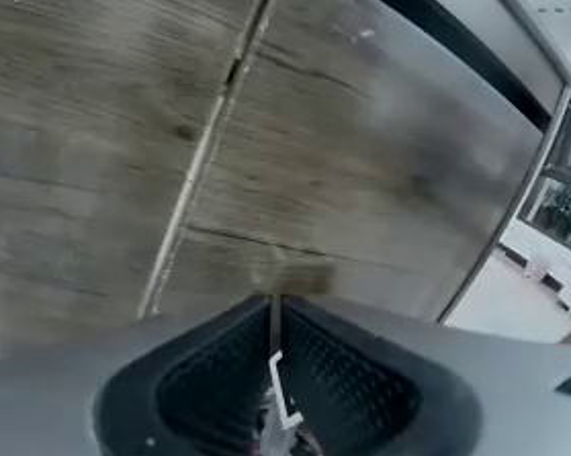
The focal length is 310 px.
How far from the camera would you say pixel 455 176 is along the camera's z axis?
28.2cm

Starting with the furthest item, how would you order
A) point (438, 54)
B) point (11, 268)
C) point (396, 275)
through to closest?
point (396, 275)
point (438, 54)
point (11, 268)

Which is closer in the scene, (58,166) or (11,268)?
(58,166)

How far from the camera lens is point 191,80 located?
161 millimetres

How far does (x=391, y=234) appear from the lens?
0.289 meters

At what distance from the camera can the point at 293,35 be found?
0.547 ft

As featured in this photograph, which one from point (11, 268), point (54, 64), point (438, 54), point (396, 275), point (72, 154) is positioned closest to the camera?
point (54, 64)

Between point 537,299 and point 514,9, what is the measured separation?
311.5 centimetres

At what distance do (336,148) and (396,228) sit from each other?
110 millimetres

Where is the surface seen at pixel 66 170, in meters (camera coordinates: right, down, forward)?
(-0.135, -0.029, 0.163)

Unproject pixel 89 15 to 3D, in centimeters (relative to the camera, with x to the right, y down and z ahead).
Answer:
(-10.8, -11.0, 12.1)

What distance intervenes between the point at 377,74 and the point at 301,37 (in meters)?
0.066

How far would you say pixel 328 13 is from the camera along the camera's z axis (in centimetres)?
16.5

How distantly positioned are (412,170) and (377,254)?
8.7 cm

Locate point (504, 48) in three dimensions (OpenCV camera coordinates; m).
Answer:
(0.209, -0.154, 0.221)

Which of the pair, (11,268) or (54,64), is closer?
(54,64)

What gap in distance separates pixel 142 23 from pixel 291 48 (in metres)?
0.093

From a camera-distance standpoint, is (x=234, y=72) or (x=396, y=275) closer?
(x=234, y=72)

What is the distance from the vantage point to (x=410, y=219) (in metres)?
0.289

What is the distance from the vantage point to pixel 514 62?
0.234 m

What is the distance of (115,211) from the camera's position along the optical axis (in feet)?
0.621

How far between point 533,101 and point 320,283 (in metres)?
0.304

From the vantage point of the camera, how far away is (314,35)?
0.171 m
